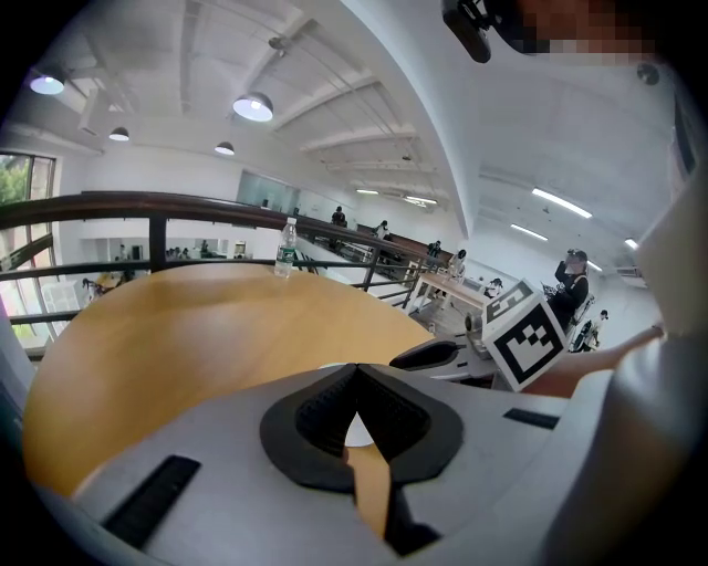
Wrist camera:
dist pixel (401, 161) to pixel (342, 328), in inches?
184.3 in.
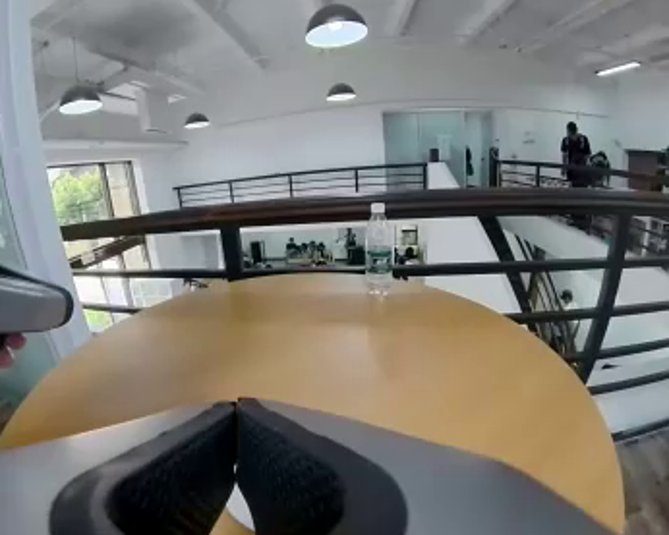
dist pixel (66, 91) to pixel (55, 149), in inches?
56.8 in.
